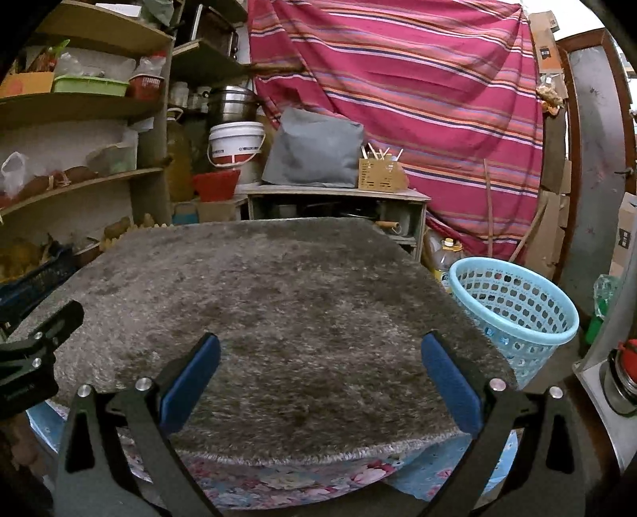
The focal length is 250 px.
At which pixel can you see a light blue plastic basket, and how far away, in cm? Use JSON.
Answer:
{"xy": [517, 306], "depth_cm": 36.8}

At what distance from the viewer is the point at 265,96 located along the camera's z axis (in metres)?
1.163

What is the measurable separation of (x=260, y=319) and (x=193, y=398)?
187 millimetres

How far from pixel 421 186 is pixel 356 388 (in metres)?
1.289

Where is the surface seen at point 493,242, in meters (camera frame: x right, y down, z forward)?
(1.116, -0.119, 1.278)

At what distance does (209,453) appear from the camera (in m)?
0.115

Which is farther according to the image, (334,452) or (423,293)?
(423,293)

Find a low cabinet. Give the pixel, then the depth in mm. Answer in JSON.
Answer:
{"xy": [334, 203], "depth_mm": 1140}

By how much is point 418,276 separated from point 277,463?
302mm

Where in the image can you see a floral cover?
[299, 477]

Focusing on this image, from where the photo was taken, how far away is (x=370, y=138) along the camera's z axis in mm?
1161

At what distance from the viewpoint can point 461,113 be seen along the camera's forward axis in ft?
3.403

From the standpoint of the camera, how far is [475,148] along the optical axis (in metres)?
1.100

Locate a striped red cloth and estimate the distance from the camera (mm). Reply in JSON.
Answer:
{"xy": [418, 99], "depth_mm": 1046}

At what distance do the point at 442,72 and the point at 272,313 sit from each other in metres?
1.482

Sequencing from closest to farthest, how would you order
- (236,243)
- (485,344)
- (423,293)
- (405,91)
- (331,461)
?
(331,461) < (485,344) < (423,293) < (236,243) < (405,91)

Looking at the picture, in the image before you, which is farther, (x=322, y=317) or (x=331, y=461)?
(x=322, y=317)

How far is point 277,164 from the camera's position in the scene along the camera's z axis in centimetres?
112.3

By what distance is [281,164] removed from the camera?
1.113 meters

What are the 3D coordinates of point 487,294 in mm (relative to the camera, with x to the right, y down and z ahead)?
(340, 68, 410)

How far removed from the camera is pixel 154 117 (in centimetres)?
74.5
